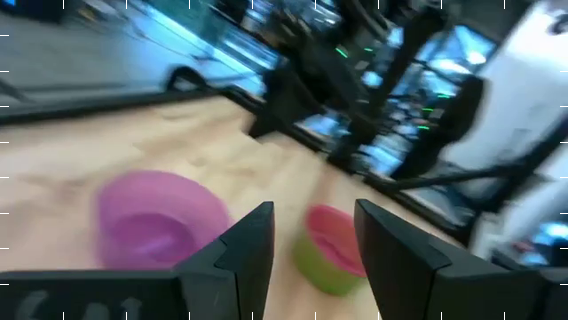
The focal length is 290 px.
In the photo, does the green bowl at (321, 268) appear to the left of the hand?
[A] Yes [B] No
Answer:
[B]
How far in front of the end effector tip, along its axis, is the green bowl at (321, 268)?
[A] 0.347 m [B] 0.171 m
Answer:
[B]
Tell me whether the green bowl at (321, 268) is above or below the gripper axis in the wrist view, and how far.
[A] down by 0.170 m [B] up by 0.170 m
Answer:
[A]
